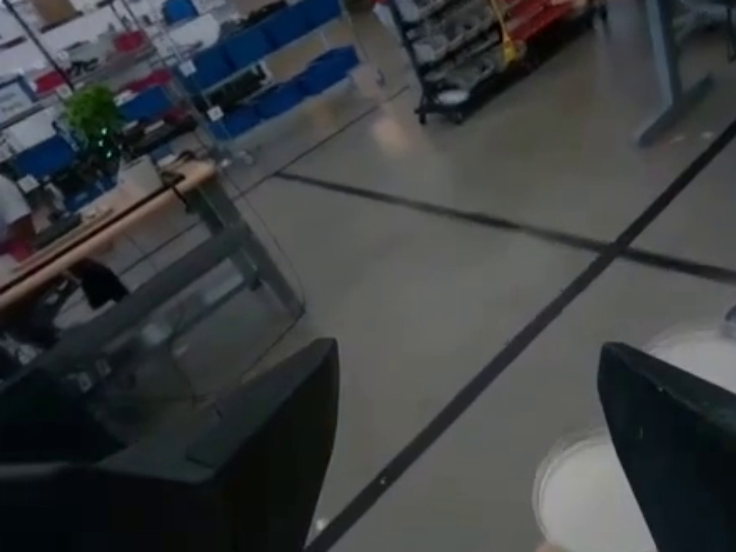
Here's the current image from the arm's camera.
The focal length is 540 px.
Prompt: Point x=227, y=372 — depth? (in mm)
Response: Estimated at 2578 millimetres.

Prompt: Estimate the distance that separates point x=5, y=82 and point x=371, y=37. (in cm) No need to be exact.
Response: About 316 centimetres apart.

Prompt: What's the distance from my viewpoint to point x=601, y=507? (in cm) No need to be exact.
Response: That's 23 centimetres.

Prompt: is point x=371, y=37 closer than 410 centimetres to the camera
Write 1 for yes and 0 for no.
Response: 0

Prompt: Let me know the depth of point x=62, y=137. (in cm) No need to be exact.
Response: Roughly 409 centimetres from the viewpoint.

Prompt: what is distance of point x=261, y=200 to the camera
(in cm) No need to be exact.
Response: Roughly 440 centimetres.

